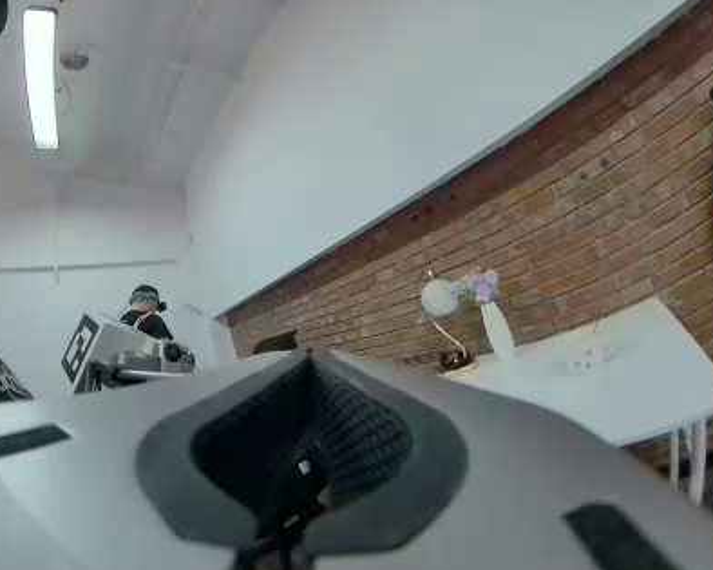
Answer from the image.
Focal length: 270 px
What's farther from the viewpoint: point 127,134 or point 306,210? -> Point 127,134.
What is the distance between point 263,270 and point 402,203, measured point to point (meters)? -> 1.11 m.
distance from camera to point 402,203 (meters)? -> 1.07 m.
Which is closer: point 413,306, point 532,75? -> Point 532,75.
